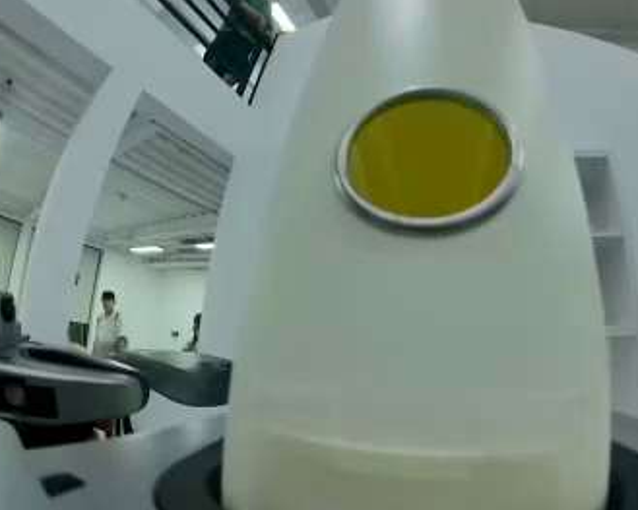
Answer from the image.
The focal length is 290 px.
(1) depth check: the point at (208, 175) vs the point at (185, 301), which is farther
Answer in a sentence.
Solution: Given the point at (208, 175) and the point at (185, 301), the farther one from the lens is the point at (185, 301).
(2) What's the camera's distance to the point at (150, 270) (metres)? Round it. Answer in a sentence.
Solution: Relative to the camera, the point at (150, 270) sits at a depth of 6.1 m.
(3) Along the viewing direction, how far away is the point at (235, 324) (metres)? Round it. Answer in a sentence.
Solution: The distance between the lens and the point at (235, 324) is 1.7 m.
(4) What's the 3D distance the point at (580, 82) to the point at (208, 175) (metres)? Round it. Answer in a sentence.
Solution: The distance of the point at (580, 82) from the point at (208, 175) is about 2.8 m.
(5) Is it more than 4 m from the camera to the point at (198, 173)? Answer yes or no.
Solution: no
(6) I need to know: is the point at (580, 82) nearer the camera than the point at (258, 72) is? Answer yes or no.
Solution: yes
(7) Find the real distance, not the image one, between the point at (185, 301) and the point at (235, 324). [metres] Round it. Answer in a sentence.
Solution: A string stretched from the point at (185, 301) to the point at (235, 324) would measure 4.4 m.
